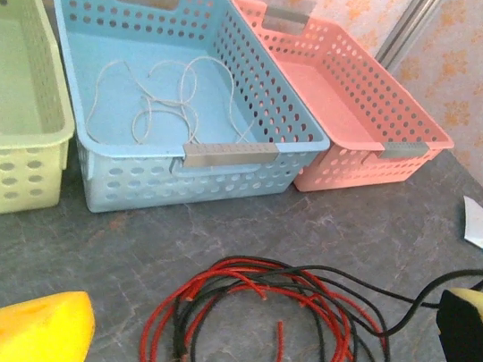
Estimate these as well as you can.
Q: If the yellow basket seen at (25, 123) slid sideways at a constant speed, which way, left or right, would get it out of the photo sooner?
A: left
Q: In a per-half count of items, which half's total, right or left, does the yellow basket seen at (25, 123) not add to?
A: right
